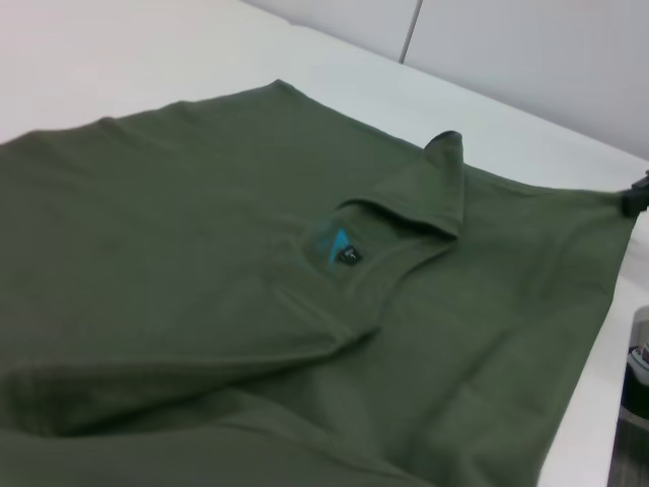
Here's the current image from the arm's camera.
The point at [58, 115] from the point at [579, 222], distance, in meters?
It's about 0.463 meters.
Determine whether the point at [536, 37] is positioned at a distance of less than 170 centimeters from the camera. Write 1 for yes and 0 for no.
1
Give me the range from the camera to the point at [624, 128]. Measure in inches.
It's roughly 32.5 inches from the lens.
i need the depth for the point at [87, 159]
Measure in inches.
About 17.9 inches from the camera.
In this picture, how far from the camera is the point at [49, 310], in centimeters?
I'd estimate 32.2 centimeters.
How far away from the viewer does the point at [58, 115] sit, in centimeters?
Approximately 50.9 centimeters.
